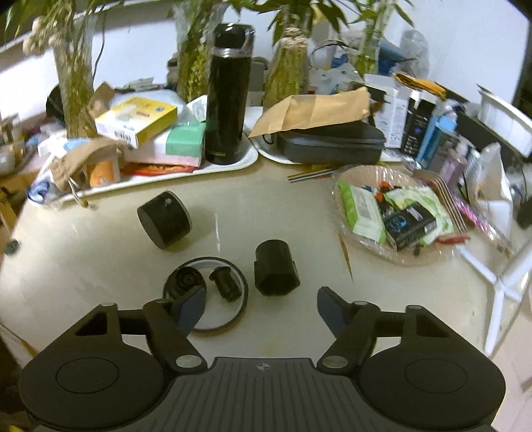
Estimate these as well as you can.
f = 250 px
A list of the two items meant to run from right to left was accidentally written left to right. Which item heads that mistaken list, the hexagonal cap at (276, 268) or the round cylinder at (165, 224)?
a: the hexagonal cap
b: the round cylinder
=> b
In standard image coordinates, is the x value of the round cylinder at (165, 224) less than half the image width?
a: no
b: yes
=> b
